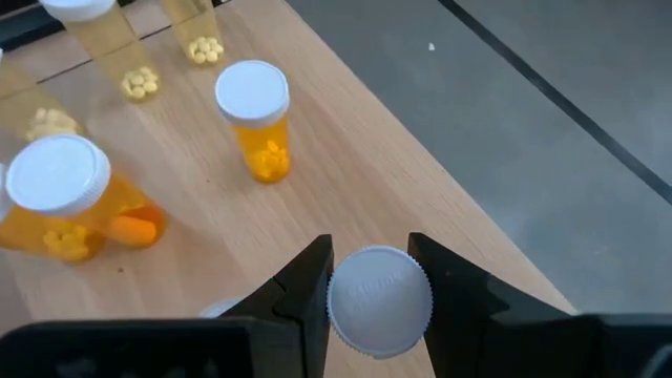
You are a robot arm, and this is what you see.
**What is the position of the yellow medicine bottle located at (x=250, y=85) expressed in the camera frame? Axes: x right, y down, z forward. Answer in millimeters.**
-34, -38, 125

